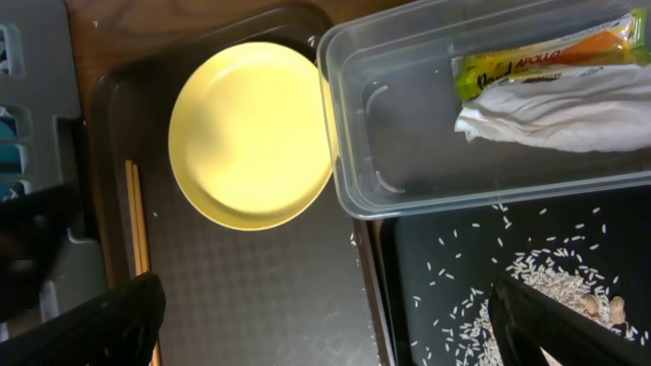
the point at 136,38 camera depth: 0.391 m
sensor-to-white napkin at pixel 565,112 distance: 0.252 m
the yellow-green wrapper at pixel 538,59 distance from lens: 0.259 m
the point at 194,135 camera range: 0.360 m
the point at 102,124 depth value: 0.399 m
